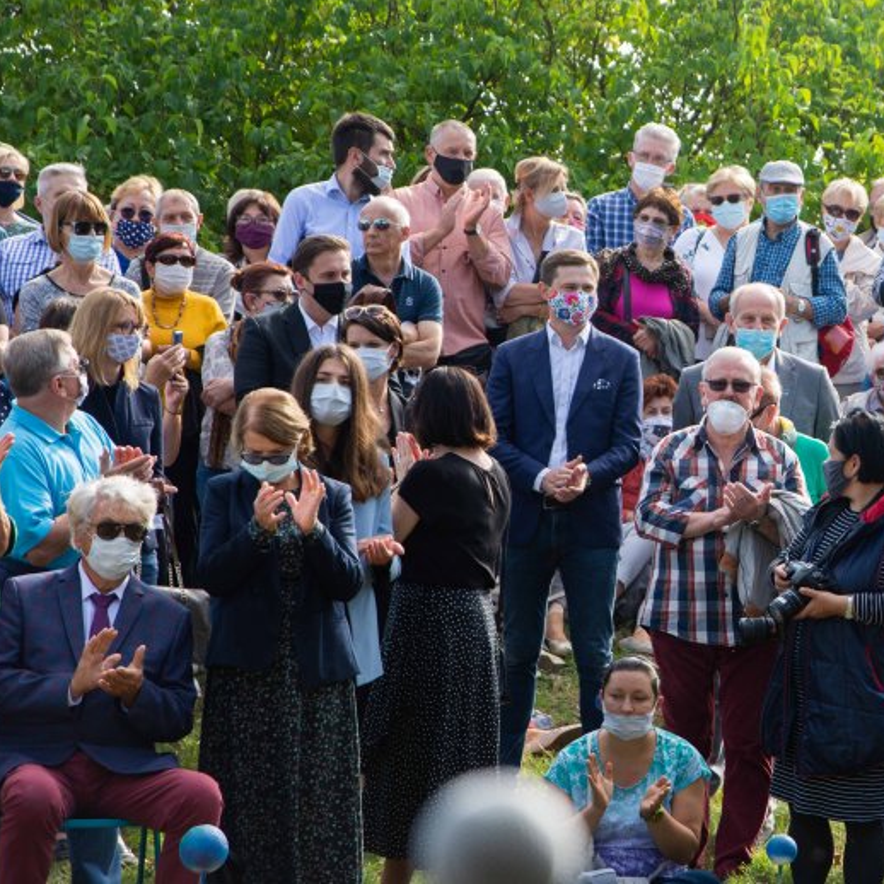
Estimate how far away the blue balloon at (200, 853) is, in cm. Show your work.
Edge pixels: (206, 824), (206, 877)
Actual size ≈ 14.5 cm
Apparent size = 877 - 824 = 53 px
Focal length ≈ 2040 px
Distance = focal length × actual size / apparent size = 2040 × 14.5 / 53 = 558.1 cm
